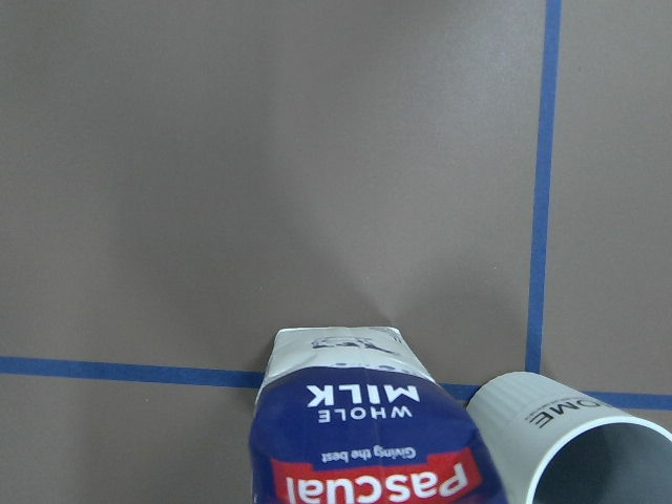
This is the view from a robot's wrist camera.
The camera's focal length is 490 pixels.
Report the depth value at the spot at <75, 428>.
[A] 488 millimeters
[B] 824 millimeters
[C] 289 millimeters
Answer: C
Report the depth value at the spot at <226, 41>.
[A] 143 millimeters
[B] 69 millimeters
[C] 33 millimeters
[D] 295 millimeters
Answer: D
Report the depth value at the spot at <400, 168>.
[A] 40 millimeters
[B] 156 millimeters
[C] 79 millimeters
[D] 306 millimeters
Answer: D
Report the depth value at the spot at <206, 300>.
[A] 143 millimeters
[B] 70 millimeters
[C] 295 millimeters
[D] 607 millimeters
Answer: C
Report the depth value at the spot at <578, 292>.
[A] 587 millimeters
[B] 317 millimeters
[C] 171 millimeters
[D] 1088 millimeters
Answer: B
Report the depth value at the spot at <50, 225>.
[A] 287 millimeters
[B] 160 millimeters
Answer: A
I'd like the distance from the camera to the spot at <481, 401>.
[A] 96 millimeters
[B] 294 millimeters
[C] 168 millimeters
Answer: B
